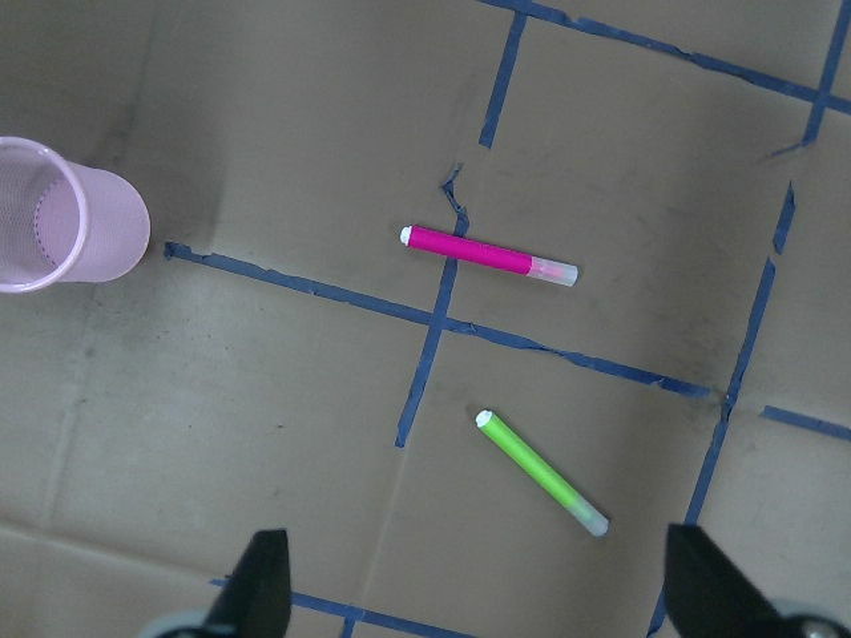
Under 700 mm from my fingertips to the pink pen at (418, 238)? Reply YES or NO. YES
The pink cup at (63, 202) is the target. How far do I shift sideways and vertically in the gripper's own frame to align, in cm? 27.8 cm to the left; 11.6 cm up
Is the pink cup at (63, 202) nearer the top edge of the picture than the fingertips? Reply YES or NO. YES
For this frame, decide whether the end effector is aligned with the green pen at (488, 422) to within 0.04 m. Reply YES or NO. NO
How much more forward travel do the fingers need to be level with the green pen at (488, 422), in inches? 11.8 in
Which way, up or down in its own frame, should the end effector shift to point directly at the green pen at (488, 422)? down
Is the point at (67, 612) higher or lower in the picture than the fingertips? lower
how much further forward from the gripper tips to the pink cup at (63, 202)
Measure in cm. 29.8 cm
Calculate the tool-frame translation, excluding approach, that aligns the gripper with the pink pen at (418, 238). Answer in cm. 2.0 cm to the left; 9.0 cm up
